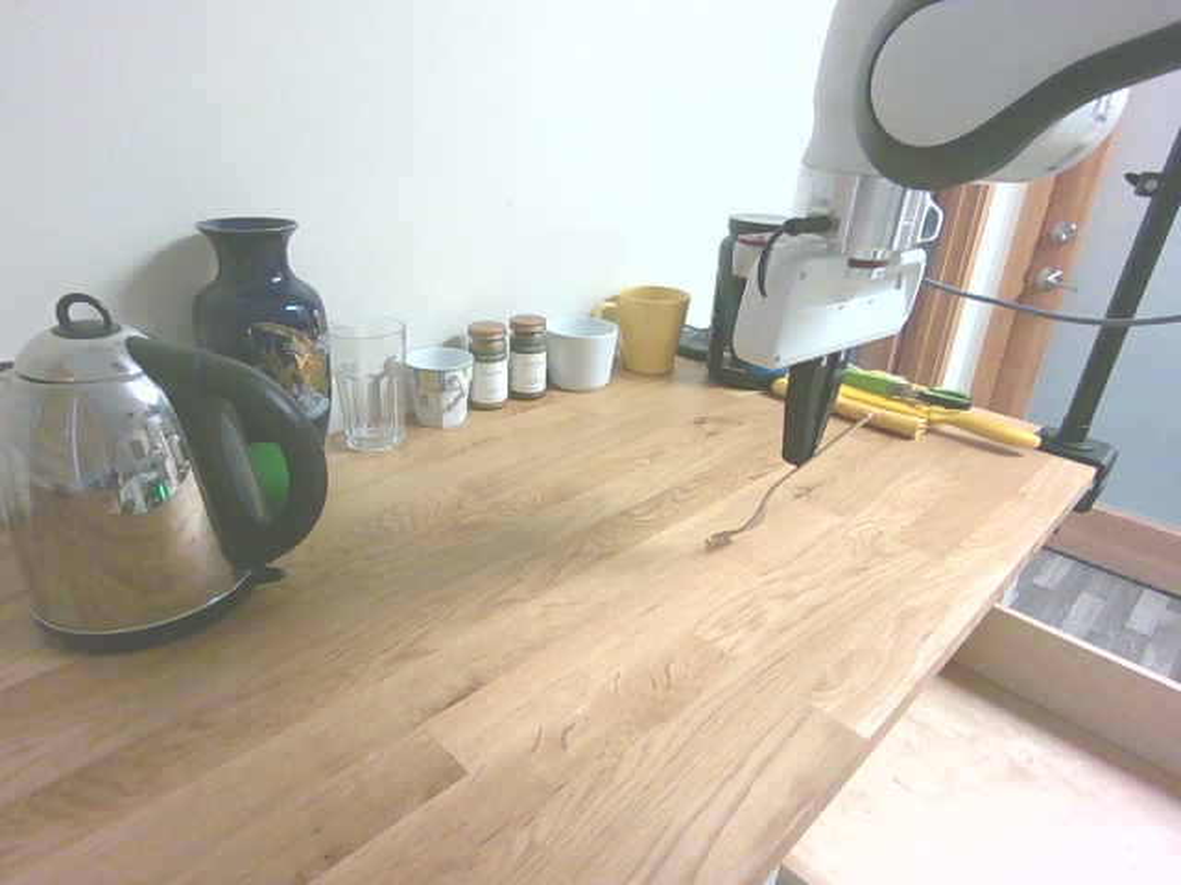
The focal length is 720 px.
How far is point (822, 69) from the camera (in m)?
0.473
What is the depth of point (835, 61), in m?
0.458
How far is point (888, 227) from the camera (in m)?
0.476
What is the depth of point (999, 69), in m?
0.323
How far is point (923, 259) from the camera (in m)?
0.559
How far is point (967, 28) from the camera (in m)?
0.327
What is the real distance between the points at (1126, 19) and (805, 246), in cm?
20.4
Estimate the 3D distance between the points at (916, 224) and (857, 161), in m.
0.065
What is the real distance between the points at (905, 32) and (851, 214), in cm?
13.9
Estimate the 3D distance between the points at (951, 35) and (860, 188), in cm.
13.9
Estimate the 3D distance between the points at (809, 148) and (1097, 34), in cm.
20.4
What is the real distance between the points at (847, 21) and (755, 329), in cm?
19.6
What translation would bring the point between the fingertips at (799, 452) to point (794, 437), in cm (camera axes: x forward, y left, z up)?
-1.2, 0.8, 1.2
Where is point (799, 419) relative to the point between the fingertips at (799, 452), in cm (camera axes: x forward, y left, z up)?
-2.4, 0.7, 2.7
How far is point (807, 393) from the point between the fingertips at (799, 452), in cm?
6.1
